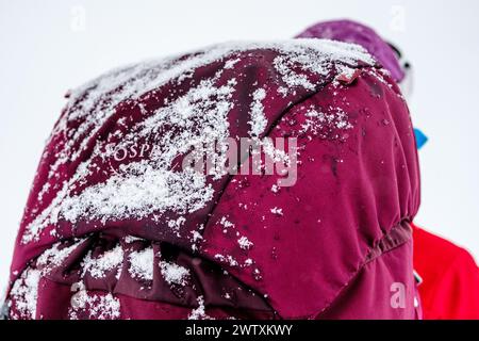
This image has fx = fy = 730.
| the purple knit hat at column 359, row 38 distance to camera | 1332 mm |
